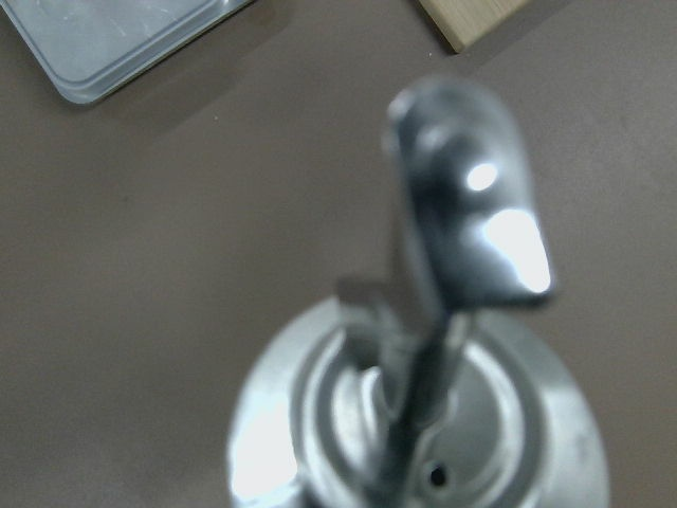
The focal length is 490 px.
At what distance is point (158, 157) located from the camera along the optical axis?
0.393 meters

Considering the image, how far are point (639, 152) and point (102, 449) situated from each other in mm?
502

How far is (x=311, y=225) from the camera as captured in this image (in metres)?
0.397

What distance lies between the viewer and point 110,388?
1.301 ft

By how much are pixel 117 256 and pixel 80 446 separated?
15.8cm

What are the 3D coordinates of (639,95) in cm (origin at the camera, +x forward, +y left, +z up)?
(40.0, -24.6, 12.9)

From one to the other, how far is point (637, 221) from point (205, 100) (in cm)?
36.6

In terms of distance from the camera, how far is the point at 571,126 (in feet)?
1.310

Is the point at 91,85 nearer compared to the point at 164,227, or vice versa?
the point at 91,85

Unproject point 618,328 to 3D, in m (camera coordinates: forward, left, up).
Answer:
(0.405, -0.231, -0.063)

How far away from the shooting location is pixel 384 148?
39.7cm

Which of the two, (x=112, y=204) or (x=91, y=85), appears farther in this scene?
(x=112, y=204)

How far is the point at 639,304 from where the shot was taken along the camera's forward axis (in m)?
0.404

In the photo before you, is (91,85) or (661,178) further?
(661,178)

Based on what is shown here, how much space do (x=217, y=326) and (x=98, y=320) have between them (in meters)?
0.095

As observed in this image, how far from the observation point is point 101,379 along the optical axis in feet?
1.299

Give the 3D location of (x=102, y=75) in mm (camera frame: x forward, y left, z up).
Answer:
(353, 172, 128)

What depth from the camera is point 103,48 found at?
0.352 m

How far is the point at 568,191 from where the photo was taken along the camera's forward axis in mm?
401

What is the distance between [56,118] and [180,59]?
0.358 ft

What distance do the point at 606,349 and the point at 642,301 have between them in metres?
0.050
